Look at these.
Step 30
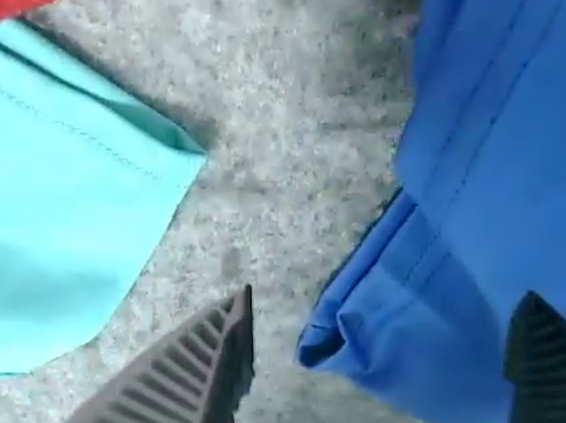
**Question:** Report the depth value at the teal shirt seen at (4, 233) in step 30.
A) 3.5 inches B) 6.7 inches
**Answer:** B) 6.7 inches

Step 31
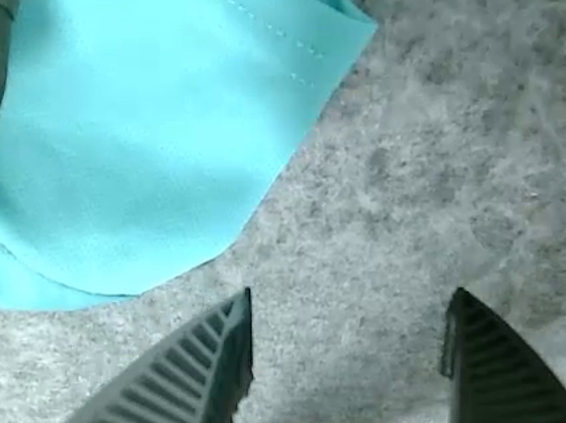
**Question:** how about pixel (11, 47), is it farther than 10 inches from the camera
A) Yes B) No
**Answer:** B) No

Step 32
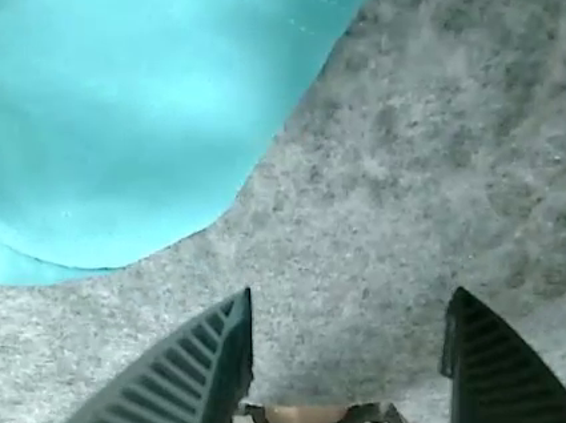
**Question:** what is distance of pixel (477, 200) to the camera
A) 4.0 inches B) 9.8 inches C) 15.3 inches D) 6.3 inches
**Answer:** D) 6.3 inches

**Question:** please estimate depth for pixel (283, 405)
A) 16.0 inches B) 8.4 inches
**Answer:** B) 8.4 inches

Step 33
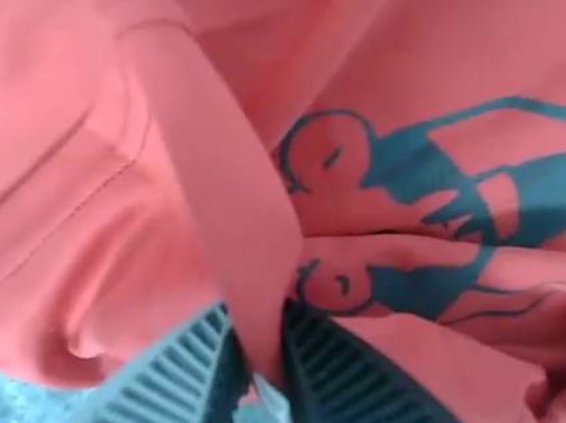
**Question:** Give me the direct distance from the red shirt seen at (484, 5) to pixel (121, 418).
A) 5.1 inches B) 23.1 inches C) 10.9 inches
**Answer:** A) 5.1 inches

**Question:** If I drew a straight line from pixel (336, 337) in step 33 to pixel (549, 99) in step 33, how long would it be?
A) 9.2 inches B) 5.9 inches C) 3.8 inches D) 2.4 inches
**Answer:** C) 3.8 inches

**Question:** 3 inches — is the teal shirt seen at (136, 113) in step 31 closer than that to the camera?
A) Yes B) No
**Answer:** B) No

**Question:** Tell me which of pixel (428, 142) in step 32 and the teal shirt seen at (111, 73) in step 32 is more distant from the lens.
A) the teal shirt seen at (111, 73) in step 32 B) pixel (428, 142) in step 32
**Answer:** B) pixel (428, 142) in step 32

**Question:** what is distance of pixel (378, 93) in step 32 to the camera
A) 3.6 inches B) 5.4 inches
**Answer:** B) 5.4 inches

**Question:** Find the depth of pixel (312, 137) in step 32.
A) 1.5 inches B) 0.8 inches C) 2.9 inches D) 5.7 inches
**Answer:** D) 5.7 inches

